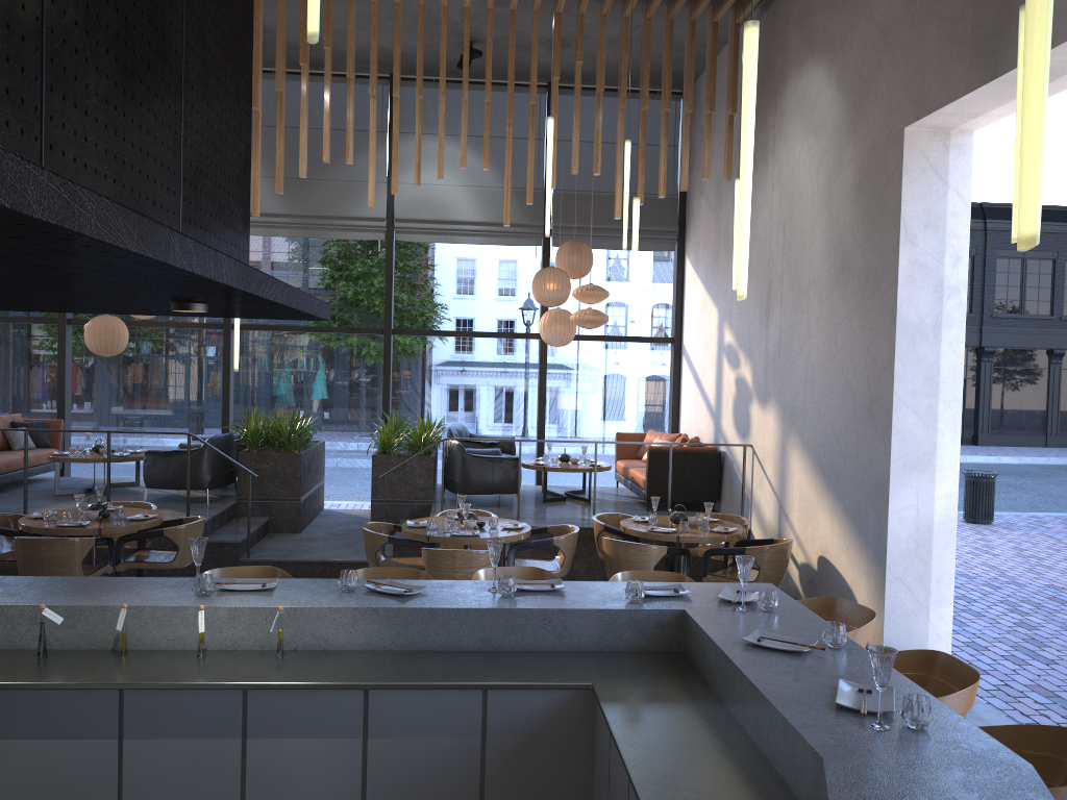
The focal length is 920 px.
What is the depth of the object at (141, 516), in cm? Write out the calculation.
Endpoints: (125, 517), (157, 516)
Real size ≈ 27.0 cm
Size in the image = √((157 − 125)² + (517 − 516)²) = 32 px
Depth = focal length × real size ÷ size in the image = 920 × 27.0 ÷ 32 = 776.2 cm
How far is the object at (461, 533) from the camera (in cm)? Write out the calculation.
Endpoints: (444, 533), (479, 533)
Real size ≈ 28.6 cm
Size in the image = 479 − 444 = 35 px
Depth = focal length × real size ÷ size in the image = 920 × 28.6 ÷ 35 = 751.8 cm
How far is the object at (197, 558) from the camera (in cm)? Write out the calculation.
Endpoints: (198, 536), (198, 591)
Real size ≈ 23.7 cm
Size in the image = 591 − 536 = 55 px
Depth = focal length × real size ÷ size in the image = 920 × 23.7 ÷ 55 = 396.4 cm
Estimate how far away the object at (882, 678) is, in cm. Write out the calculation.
Endpoints: (882, 645), (882, 730)
Real size ≈ 24.6 cm
Size in the image = 730 − 645 = 85 px
Depth = focal length × real size ÷ size in the image = 920 × 24.6 ÷ 85 = 266.3 cm
